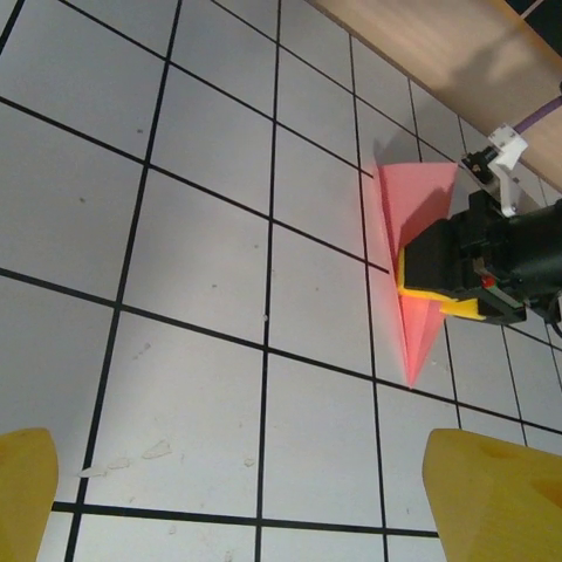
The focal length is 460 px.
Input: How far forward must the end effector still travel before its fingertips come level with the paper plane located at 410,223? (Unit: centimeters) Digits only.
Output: 31.5
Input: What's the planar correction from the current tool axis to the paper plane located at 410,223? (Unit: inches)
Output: 6.0 right / 2.3 down
